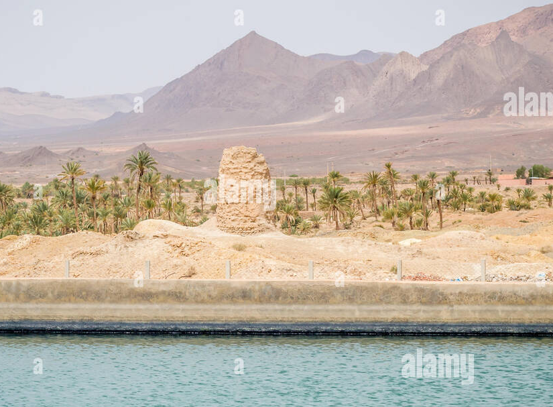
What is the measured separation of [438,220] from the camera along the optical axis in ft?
236

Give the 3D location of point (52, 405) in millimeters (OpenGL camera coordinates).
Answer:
(-4441, -4004, -17401)

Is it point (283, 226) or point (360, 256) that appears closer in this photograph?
point (360, 256)

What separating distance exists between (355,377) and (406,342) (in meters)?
3.79

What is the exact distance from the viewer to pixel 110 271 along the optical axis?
1286 inches

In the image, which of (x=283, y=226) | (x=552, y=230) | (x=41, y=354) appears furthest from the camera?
(x=283, y=226)

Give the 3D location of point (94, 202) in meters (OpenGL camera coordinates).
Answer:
(-11.69, 0.04, -56.83)

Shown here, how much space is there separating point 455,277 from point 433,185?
49158 mm

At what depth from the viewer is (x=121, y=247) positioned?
35182 millimetres

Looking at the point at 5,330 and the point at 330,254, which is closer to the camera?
the point at 5,330

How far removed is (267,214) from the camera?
41.8 m

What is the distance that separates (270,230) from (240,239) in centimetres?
241

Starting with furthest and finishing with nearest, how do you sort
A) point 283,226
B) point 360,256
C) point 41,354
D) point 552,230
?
point 283,226 → point 552,230 → point 360,256 → point 41,354

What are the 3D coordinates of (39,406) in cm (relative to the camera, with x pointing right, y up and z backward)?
(-467, -401, -1730)

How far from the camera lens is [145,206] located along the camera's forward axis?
62.1 m

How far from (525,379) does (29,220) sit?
4243cm

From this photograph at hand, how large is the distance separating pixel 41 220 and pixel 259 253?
24.3 m

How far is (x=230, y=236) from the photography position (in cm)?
3818

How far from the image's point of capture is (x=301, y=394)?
1811 centimetres

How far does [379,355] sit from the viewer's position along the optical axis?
855 inches

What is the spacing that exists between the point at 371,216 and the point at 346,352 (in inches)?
2267

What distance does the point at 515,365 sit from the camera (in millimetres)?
20821

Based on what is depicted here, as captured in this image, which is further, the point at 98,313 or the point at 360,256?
the point at 360,256
